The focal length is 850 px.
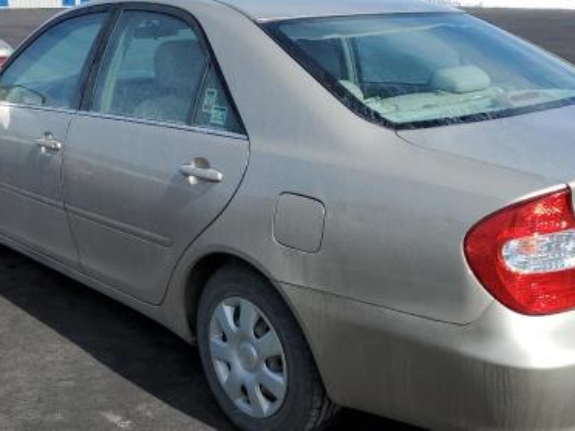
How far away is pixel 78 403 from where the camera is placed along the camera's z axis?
135 inches

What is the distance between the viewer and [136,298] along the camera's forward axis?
3589 mm

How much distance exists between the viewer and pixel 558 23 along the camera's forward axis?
30769 millimetres

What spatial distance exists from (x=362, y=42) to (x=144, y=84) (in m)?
0.93

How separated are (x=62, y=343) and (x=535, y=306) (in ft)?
8.12

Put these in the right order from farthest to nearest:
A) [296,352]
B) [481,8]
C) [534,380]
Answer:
[481,8] > [296,352] > [534,380]

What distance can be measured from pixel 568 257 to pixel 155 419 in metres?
1.76

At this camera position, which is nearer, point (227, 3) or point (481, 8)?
point (227, 3)

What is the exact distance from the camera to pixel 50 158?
13.0 feet

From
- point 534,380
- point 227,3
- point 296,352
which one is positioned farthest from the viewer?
point 227,3

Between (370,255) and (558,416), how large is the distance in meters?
0.68

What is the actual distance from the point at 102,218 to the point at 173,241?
0.54 metres

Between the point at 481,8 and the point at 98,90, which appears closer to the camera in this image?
the point at 98,90

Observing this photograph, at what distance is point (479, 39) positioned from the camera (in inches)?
141

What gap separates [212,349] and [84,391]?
2.22 ft

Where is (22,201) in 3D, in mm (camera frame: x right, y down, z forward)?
(-1304, -67, 4289)

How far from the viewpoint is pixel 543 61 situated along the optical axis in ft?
11.7

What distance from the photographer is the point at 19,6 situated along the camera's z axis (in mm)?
54887

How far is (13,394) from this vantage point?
11.5ft

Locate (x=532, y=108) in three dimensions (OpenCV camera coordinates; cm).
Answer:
(86, -37, 294)

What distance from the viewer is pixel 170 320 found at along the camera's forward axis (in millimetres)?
3423

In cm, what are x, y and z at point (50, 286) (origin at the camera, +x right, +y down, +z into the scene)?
(-130, 39, 477)

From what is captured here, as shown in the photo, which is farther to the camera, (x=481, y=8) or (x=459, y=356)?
(x=481, y=8)
